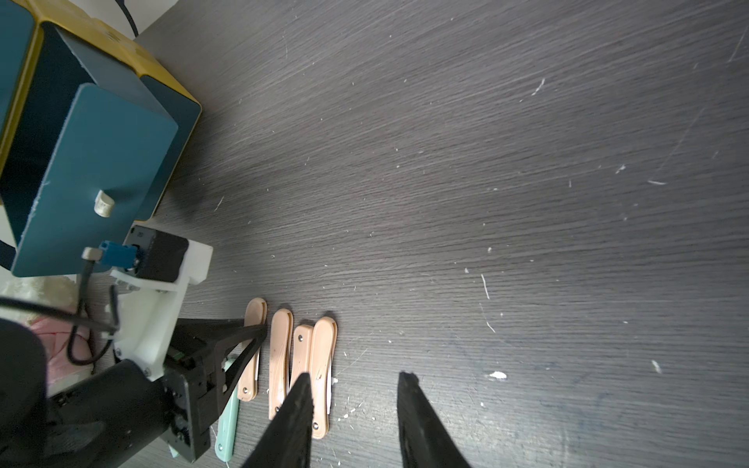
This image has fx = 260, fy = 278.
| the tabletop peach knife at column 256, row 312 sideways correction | 5 in left |
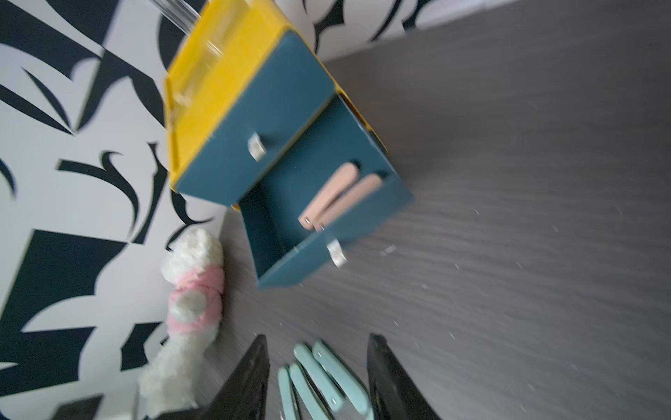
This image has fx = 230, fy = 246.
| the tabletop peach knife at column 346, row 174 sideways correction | 1 in right |
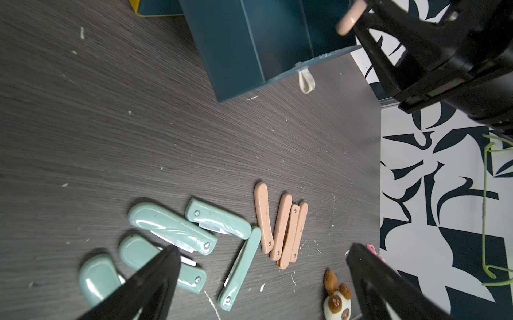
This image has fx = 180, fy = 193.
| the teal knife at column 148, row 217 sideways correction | 4 in left |
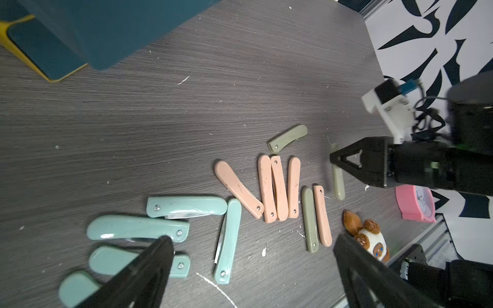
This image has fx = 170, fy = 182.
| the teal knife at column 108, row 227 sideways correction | 6 in left |
